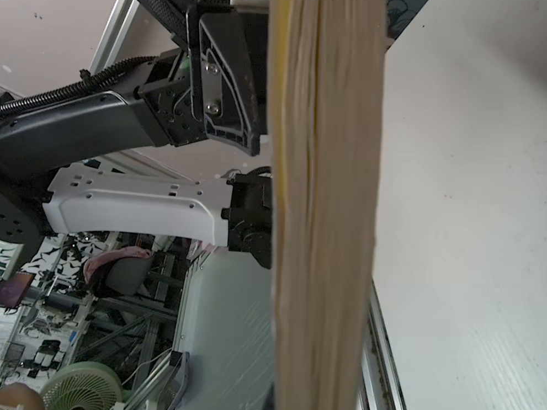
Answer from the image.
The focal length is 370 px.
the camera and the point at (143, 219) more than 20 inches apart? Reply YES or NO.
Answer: NO.
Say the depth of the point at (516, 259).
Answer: About 11.0 inches.
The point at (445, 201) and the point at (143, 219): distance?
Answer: Roughly 12.7 inches.
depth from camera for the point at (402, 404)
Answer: Depth: 12.8 inches.
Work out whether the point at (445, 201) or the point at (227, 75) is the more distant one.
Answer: The point at (445, 201).
